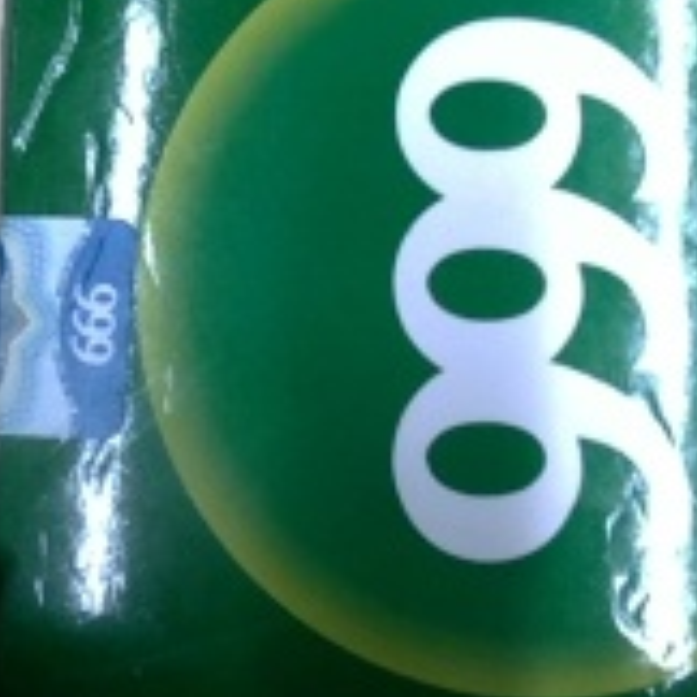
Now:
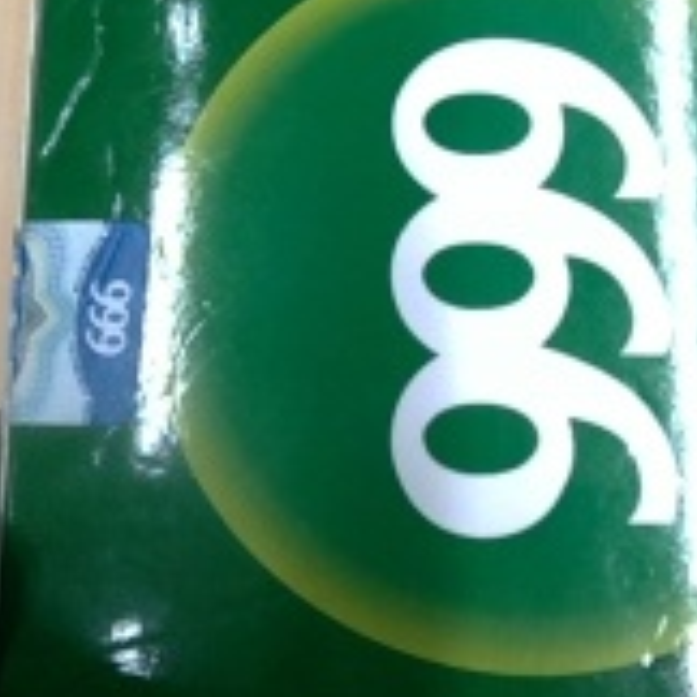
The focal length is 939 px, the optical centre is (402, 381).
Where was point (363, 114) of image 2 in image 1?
moved
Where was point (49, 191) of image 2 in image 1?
moved
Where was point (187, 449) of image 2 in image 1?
moved
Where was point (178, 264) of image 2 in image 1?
moved
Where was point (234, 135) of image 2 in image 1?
moved
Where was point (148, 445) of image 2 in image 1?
moved
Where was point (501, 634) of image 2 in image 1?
moved
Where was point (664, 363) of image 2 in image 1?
moved
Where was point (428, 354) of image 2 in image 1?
moved
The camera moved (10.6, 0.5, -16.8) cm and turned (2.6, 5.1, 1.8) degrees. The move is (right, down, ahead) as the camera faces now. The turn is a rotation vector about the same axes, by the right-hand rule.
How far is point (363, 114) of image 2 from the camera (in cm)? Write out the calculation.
In image 1: it moved, so can't triangulate
Estimated depth ≈ 7.5 cm
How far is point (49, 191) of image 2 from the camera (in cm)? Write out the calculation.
In image 1: it moved, so can't triangulate
Estimated depth ≈ 7.3 cm
